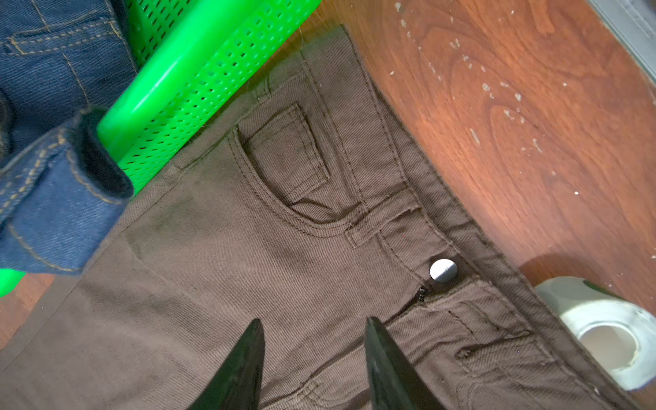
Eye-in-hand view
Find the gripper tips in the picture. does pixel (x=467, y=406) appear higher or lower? lower
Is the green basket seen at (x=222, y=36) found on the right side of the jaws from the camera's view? no
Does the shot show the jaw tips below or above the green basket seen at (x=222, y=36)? below
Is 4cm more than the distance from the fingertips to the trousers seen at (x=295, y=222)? no
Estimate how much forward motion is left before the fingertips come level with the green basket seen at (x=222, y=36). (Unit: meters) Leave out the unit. 0.07
